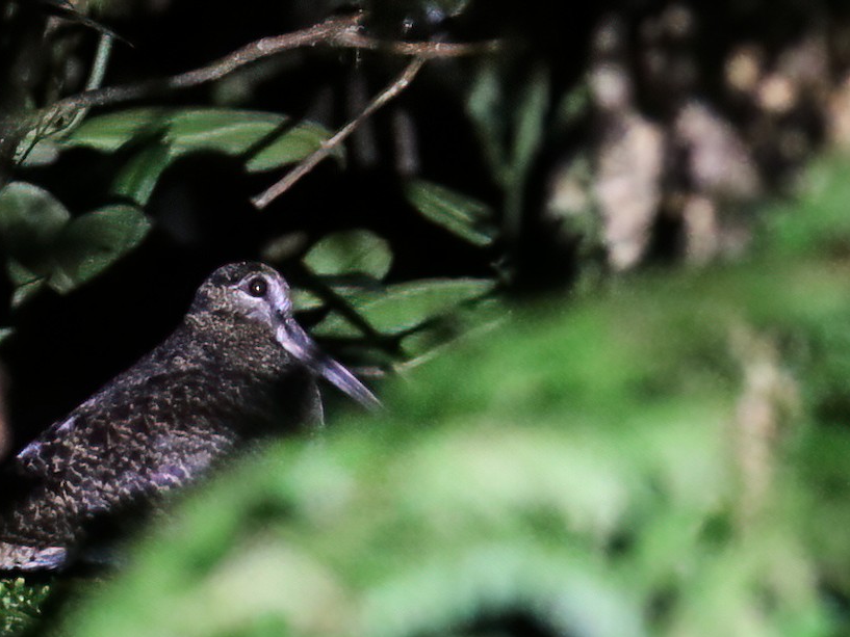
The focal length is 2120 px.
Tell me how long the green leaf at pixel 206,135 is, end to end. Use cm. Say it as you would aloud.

fifteen centimetres

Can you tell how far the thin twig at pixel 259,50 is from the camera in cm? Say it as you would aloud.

one hundred seven centimetres

